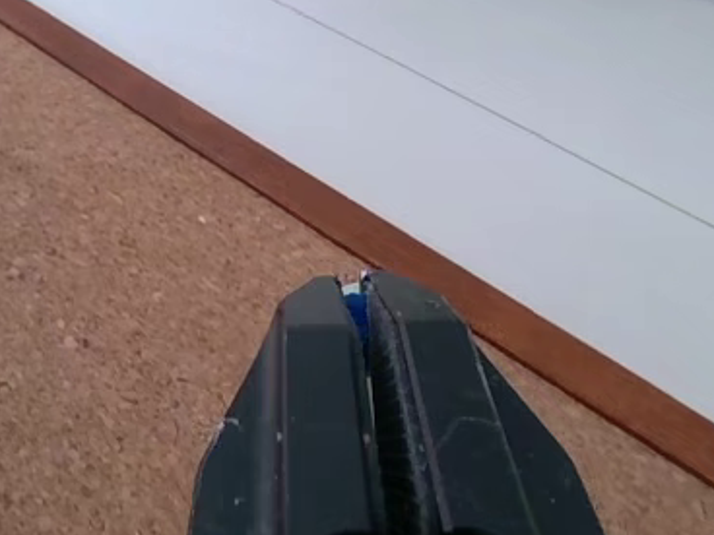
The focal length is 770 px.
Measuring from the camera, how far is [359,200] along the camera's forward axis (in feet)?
0.874

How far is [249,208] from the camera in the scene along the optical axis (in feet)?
0.775

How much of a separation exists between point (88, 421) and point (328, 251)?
0.087 meters

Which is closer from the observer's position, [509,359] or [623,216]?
[509,359]

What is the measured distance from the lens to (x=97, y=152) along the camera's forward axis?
24.3cm

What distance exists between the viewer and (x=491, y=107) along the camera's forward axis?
0.322 metres

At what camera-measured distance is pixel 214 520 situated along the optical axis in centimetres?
6.1

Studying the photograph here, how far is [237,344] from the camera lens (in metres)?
0.199

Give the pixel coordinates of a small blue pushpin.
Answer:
(354,309)

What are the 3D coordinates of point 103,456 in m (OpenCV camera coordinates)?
(-0.057, 0.043, 0.170)

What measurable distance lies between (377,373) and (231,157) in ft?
0.592

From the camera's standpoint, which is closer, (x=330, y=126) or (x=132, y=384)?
(x=132, y=384)

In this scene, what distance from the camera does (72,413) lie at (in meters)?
0.176

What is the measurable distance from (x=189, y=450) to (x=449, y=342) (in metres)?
0.115

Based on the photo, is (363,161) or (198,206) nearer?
(198,206)

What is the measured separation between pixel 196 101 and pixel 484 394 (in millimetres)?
246

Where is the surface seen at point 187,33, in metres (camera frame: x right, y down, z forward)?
(-0.075, -0.103, 0.327)

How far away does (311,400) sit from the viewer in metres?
0.068
